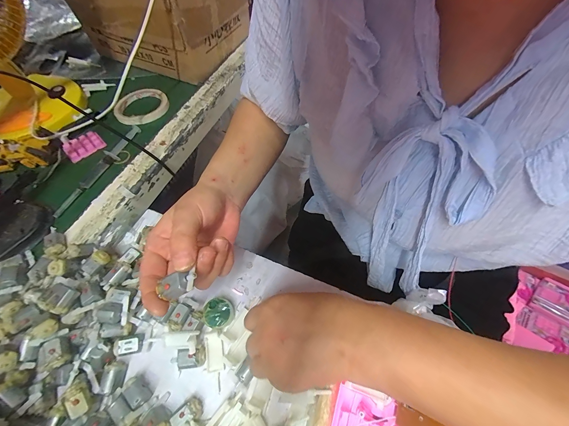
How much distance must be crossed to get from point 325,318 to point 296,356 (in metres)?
0.037

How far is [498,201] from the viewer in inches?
7.60

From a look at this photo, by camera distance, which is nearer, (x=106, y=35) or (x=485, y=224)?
(x=485, y=224)

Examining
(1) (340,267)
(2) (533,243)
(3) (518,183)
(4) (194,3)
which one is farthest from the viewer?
(4) (194,3)

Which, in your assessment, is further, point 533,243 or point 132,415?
point 132,415

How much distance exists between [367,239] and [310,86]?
20.7 centimetres

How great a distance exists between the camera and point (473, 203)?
20.3 centimetres

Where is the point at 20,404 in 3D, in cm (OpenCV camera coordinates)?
(-25.4, 18.5, 24.5)

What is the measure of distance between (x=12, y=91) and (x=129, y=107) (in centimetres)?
24.5

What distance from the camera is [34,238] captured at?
354 mm

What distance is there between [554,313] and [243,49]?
1.232 metres

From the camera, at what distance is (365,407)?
0.753 feet

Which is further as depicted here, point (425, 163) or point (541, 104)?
point (425, 163)

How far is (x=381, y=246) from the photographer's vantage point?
0.919ft

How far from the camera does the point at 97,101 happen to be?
0.519 metres

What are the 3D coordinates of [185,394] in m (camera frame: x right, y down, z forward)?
(-0.104, 0.192, 0.266)

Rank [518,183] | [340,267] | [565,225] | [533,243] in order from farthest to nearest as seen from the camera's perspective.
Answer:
1. [340,267]
2. [533,243]
3. [565,225]
4. [518,183]

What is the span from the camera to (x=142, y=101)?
533 mm

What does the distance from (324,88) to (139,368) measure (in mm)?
350

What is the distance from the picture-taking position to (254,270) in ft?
1.079

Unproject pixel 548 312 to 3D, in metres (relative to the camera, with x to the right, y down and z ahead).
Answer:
(0.874, 0.330, 0.822)

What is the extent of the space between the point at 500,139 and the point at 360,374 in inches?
7.64

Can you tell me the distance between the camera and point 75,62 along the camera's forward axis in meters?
0.574
